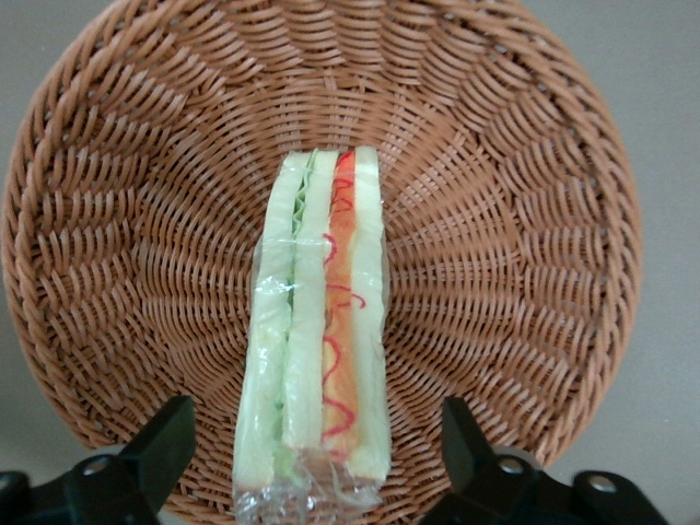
From the camera, how far is the point at (x=543, y=466)?
around 213mm
How far does the point at (x=491, y=342) sit from the point at (x=501, y=430)?
around 48mm
I'd like the distance from the camera to the point at (x=524, y=467).
around 103mm
distance from camera to the point at (x=501, y=430)?
around 232mm
Please tell me whether the point at (x=237, y=322) or the point at (x=205, y=44) is farther from the camera.
the point at (x=237, y=322)
Give me the direct distance from the point at (x=524, y=467) to the point at (x=543, y=466).
around 133mm
Taking the point at (x=447, y=26) as the reference, how far behind it is the point at (x=491, y=342) in depth?
around 62mm
